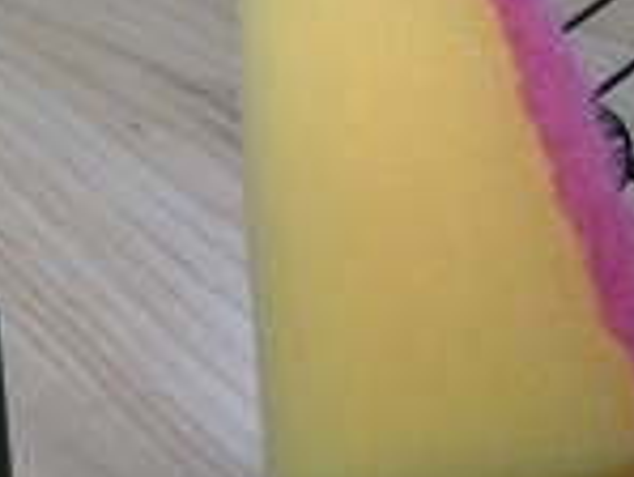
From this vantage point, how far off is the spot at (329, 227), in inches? approximately 2.8 inches
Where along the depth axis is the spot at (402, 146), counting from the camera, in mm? approximately 77 millimeters
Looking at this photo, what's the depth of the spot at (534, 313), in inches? approximately 2.5 inches
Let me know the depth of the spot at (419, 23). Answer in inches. approximately 3.5 inches
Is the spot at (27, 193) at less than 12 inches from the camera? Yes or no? yes
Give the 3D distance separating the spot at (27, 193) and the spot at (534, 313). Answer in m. approximately 0.195 meters
